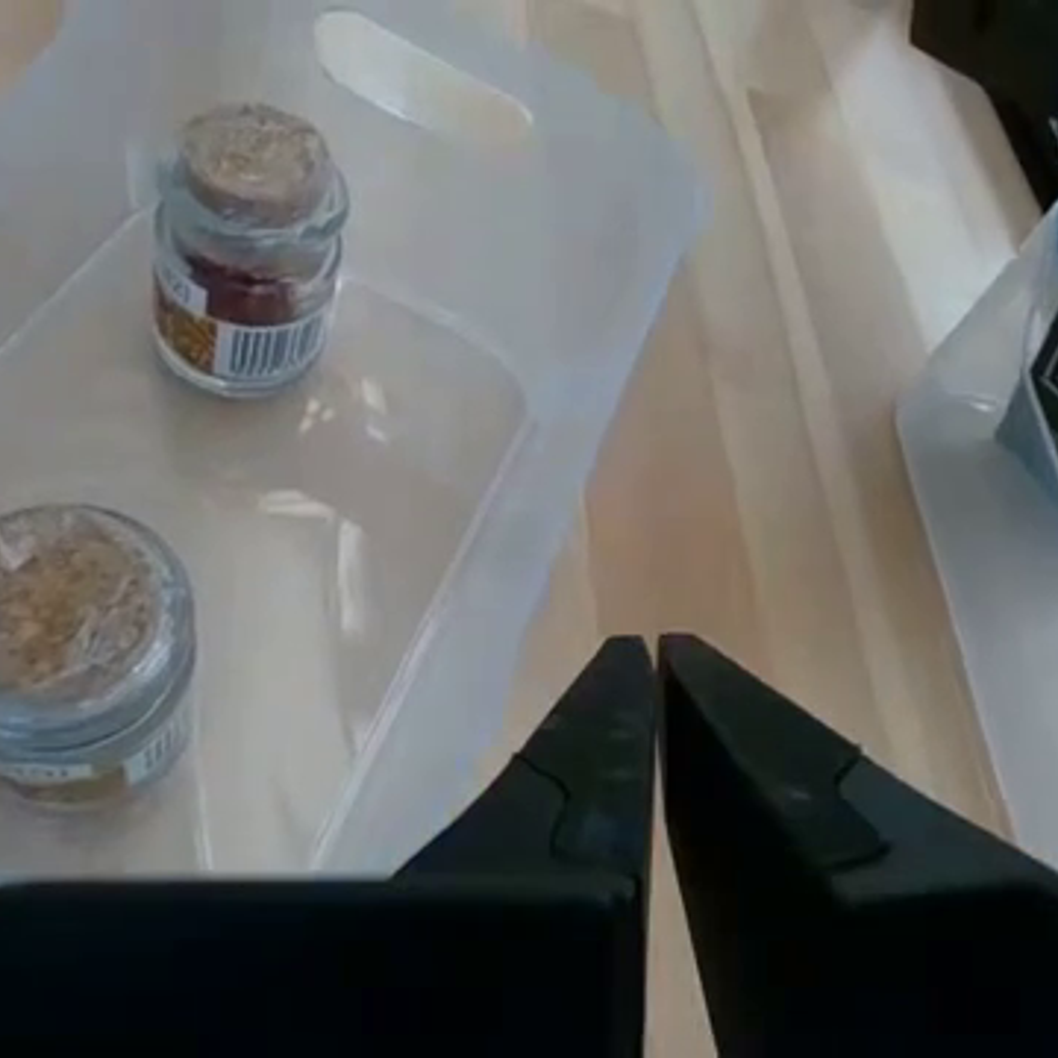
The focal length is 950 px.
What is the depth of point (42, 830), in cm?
17.9
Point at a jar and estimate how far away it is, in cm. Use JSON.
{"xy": [251, 189], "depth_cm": 19.3}
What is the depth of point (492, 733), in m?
0.22
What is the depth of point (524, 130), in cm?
33.0
